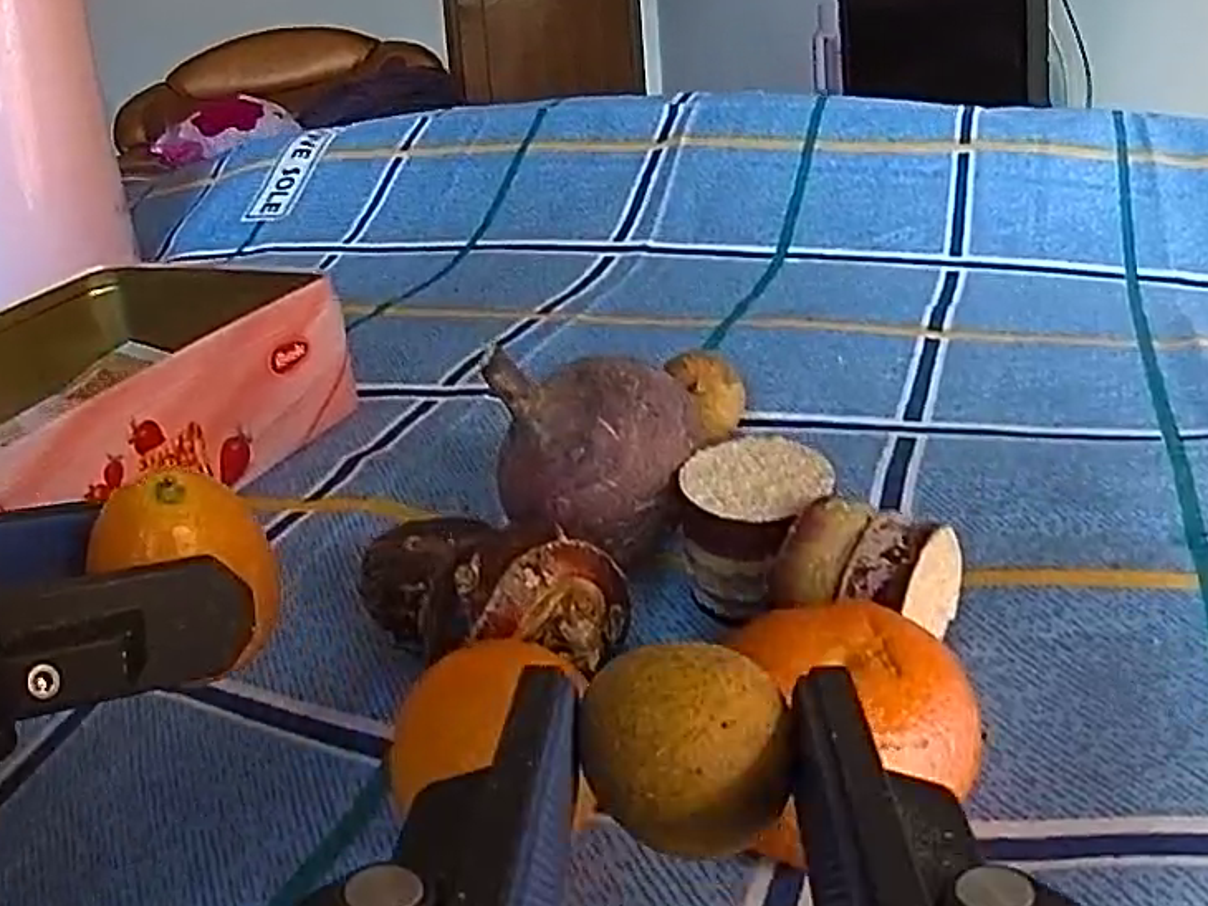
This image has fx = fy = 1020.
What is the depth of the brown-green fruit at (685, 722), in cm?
11.5
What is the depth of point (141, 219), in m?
0.602
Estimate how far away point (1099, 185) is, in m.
0.435
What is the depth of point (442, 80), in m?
3.581
